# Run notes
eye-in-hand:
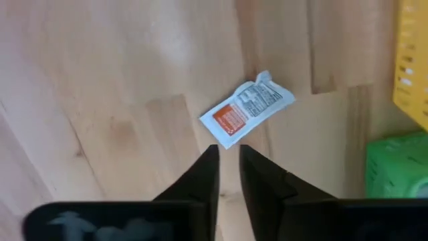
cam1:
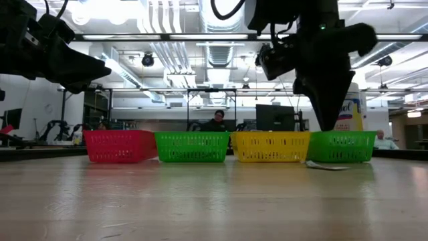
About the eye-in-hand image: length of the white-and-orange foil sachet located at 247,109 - 5.9 cm
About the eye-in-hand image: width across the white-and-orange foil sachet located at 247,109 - 3.0 cm
